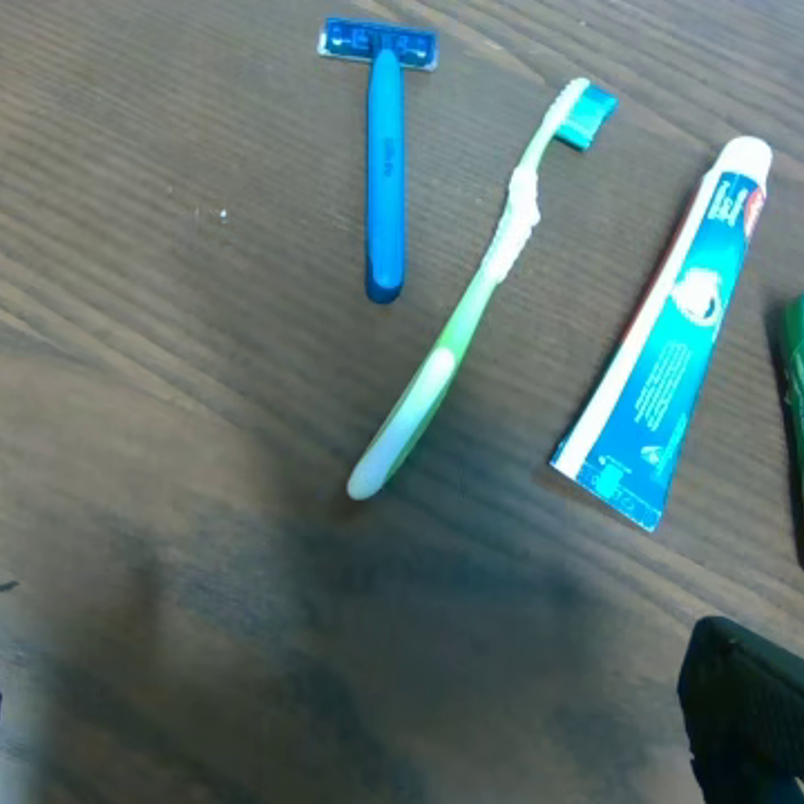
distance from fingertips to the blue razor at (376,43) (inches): 9.0
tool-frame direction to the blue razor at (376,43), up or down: up
